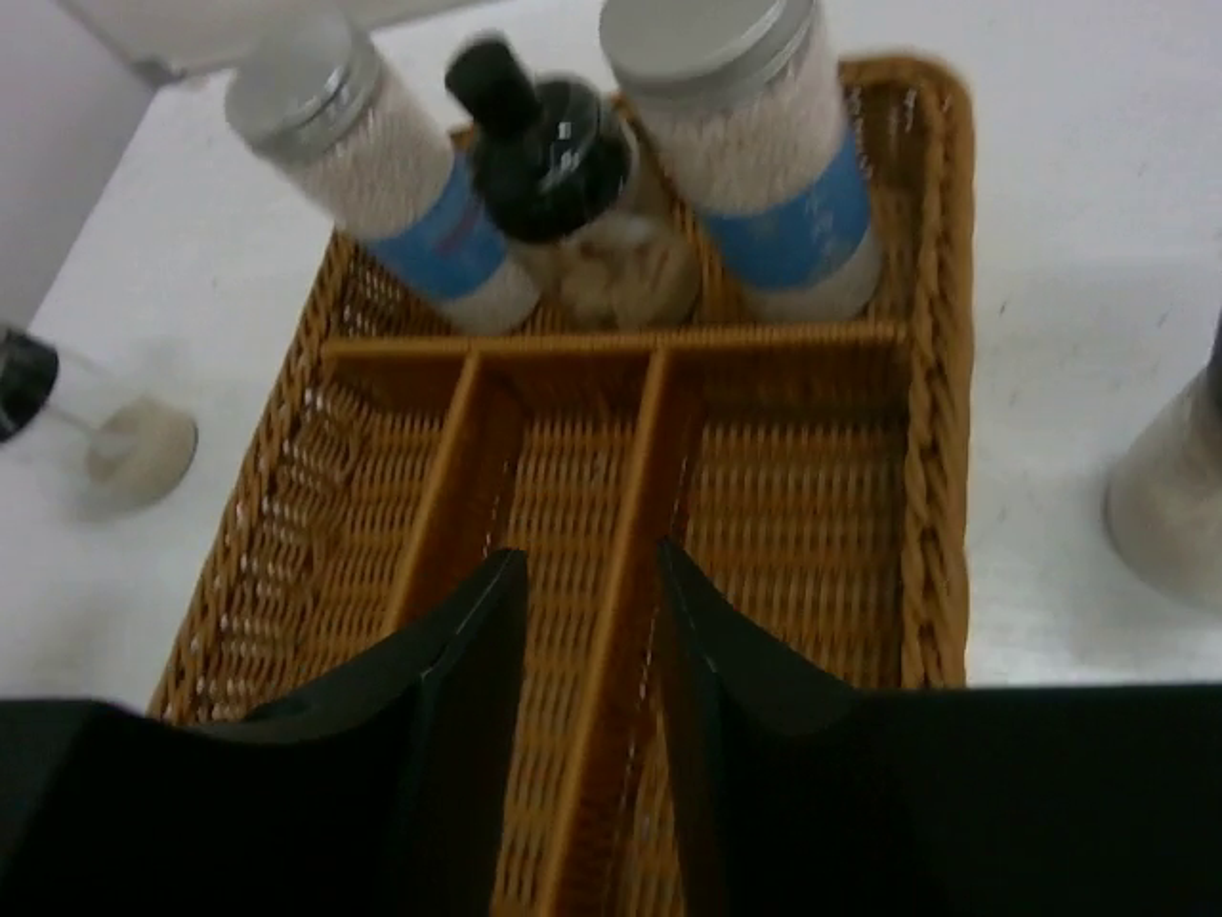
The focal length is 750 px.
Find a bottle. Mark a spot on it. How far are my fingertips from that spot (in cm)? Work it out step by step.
Where the fingertips would meet: at (589, 562), depth: about 14.9 cm
Bottle: at (316, 104), depth: about 25.1 cm
Ahead = object depth - fingertip depth = 25.1 - 14.9 = 10.2 cm
Right of the fingertips: about -9.6 cm
Down from the fingertips: about -14.1 cm
Total distance = sqrt(ahead^2 + right^2 + down^2) = sqrt(10.2^2 + (-9.6)^2 + (-14.1)^2) = 19.9 cm
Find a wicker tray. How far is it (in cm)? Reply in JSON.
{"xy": [799, 453], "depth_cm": 29.6}
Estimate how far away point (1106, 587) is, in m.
0.24
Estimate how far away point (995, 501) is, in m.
0.27
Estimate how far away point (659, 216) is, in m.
0.29
